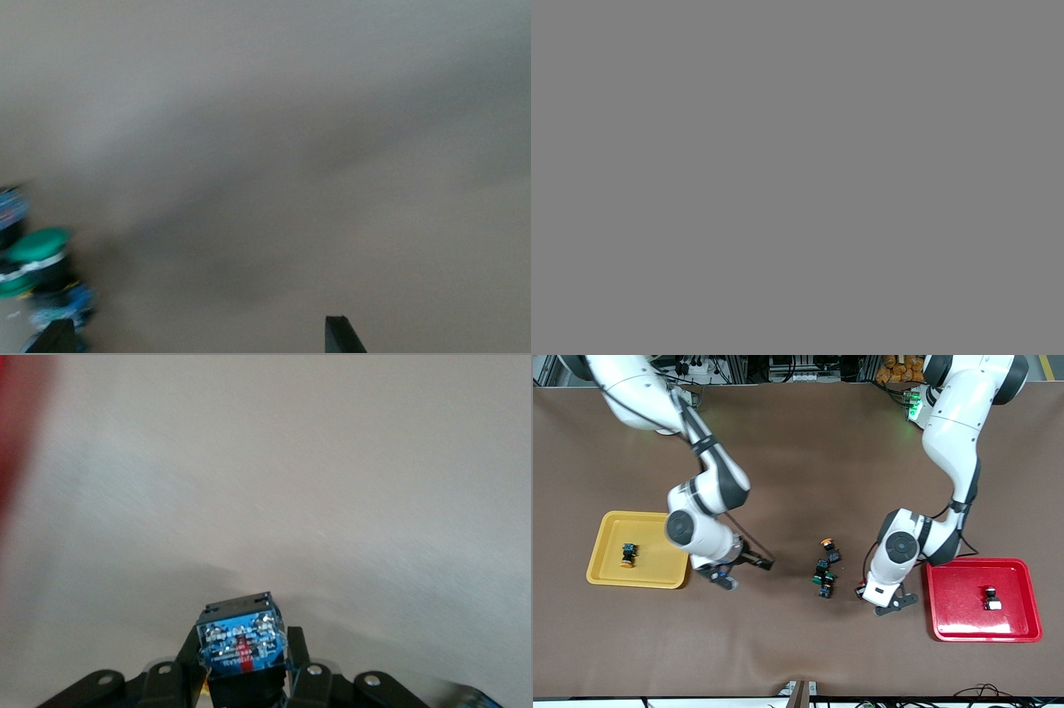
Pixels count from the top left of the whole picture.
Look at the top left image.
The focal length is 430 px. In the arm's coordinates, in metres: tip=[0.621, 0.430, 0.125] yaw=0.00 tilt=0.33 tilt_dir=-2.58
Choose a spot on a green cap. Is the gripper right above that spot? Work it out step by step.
Green cap: at (42, 247)
Going straight down, the gripper lands at: (263, 209)
Offset right in the picture: about -0.150 m
Offset up in the picture: about -0.030 m
Picture right, in the arm's axes = (cos(yaw), sin(yaw)) = (cos(0.00), sin(0.00)) = (1.000, 0.000)
Picture up, in the arm's axes = (-sin(yaw), cos(yaw)) = (0.000, 1.000)
Move = offset right * picture right + offset up * picture up = -0.150 * (1.000, 0.000) + (-0.030) * (0.000, 1.000) = (-0.150, -0.030) m
Goal = tip + move = (0.621, 0.430) + (-0.150, -0.030) = (0.471, 0.400) m
Length of the move = sqrt((-0.150)^2 + (-0.030)^2) = 0.153 m
Lined up (within 0.02 m)? 0.153 >= 0.02, so no
